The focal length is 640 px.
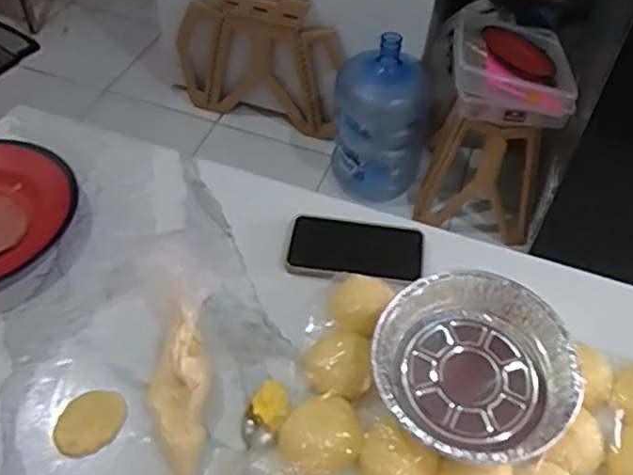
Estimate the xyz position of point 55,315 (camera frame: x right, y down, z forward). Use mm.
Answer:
(-258, 76, 669)

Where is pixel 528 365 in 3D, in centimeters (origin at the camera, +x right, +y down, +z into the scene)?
(19.7, 11.8, 59.5)

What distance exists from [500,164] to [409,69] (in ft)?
1.174

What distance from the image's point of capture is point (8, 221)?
731 millimetres

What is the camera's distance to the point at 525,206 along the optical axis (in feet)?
5.669

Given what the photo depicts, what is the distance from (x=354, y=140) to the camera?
177.8 centimetres

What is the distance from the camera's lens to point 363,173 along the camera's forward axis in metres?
1.833

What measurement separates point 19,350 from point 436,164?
1322mm

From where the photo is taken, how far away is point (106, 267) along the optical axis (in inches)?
27.24

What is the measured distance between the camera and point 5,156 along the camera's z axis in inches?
30.35

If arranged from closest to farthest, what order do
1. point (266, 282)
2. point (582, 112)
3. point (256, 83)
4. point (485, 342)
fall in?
point (485, 342) < point (266, 282) < point (582, 112) < point (256, 83)

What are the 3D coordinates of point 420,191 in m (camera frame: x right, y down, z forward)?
(0.307, -0.136, 1.848)

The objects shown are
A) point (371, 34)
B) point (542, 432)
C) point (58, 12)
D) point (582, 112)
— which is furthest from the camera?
point (58, 12)

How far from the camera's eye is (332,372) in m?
0.598

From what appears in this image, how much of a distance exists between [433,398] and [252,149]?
5.163 feet

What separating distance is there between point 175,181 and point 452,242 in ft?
1.107

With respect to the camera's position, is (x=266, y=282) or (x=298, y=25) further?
(x=298, y=25)

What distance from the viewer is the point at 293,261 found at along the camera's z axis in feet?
2.314

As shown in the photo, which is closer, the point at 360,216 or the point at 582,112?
the point at 360,216

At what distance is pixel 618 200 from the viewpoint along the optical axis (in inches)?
60.35

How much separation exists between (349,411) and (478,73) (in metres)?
1.091

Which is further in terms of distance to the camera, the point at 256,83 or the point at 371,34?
the point at 256,83

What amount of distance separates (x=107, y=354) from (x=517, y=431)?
1.255 ft
